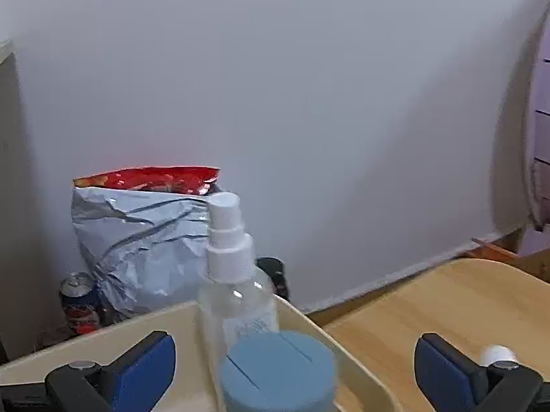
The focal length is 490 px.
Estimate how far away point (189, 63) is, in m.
0.713
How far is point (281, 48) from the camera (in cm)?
77.7
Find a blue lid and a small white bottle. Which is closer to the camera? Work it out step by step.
Blue lid: at (275, 378), depth ≈ 19.2 cm
Small white bottle: at (235, 301), depth ≈ 22.0 cm
Comparison: 19.2 < 22.0
Closer: blue lid
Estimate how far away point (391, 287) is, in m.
1.124
